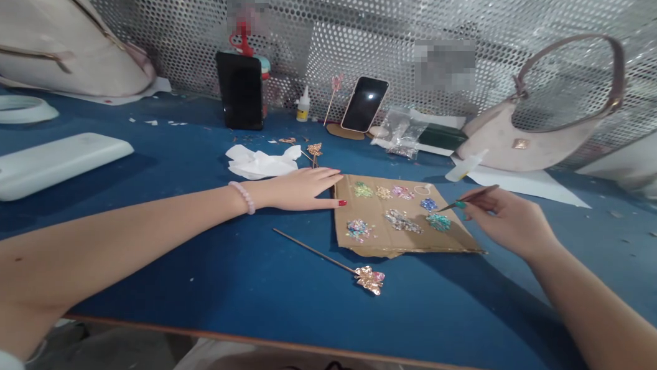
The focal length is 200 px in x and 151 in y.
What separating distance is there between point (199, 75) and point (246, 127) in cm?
24.9

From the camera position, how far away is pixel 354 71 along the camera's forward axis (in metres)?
1.241

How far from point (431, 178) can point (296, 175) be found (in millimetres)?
289

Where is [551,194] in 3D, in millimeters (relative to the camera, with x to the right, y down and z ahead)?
(531, 31, 491)

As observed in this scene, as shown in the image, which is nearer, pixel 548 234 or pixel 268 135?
pixel 548 234

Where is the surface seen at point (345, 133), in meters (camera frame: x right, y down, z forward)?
(0.043, -0.177, 0.524)

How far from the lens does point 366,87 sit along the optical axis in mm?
468

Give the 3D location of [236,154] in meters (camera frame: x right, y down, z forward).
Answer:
(-0.151, -0.065, 0.318)

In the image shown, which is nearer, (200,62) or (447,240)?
(447,240)

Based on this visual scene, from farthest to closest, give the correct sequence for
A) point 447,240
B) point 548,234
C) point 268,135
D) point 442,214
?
point 268,135 > point 442,214 > point 447,240 > point 548,234

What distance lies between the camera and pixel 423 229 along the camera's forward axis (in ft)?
0.918

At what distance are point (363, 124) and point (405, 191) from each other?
0.280 meters

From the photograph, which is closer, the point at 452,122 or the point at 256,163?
the point at 256,163

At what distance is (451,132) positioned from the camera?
525 mm

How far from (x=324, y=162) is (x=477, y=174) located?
366mm

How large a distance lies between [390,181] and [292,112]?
1.367ft

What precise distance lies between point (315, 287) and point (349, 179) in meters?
0.225

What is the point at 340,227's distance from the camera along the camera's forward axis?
0.251 m

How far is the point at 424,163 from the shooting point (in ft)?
1.560

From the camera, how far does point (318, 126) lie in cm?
52.8

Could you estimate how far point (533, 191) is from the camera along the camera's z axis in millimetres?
476

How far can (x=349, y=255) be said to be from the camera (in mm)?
227

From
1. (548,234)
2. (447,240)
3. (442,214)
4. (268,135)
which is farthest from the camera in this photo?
(268,135)
